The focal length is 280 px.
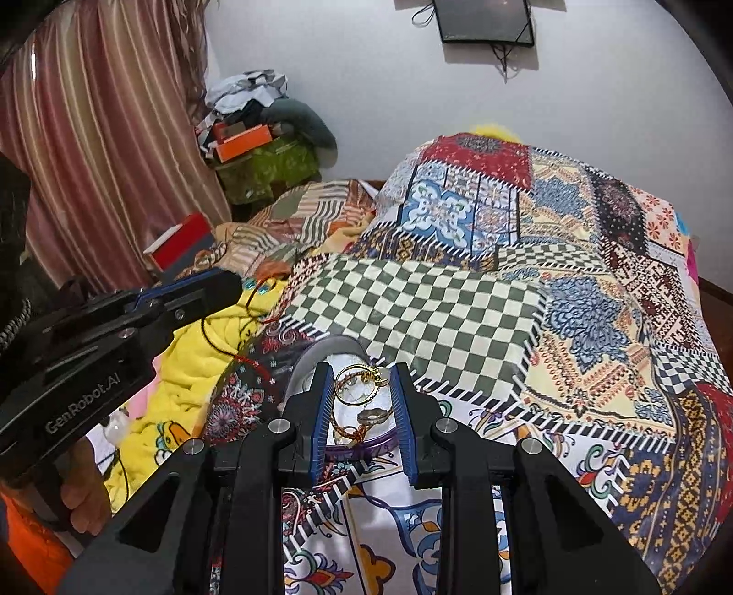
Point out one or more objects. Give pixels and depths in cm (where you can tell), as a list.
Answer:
- small round dish (320, 354): 23.2 cm
- yellow blanket (202, 347): 36.7 cm
- patchwork bedspread (596, 320): 19.2 cm
- red cord (257, 367)

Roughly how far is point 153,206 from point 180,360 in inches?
55.22

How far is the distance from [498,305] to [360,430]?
0.490 ft

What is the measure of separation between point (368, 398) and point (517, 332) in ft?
0.411

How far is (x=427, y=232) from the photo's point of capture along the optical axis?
0.423 meters

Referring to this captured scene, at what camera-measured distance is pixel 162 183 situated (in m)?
1.236

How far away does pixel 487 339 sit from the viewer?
0.202 meters

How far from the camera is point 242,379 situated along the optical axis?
0.842ft

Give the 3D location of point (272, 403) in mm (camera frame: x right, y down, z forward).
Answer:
(-77, 91, 237)

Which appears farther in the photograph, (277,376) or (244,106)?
(244,106)

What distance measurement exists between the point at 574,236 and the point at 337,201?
72.1 cm

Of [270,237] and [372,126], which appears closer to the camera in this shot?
[270,237]

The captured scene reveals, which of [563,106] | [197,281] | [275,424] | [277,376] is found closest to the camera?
[275,424]

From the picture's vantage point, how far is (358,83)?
1.105 m

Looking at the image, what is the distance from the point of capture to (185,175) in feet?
4.282

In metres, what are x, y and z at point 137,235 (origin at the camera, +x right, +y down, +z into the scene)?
(-1.232, -0.380, 1.202)

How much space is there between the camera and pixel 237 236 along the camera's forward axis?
80.7cm

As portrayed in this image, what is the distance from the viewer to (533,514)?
0.136ft
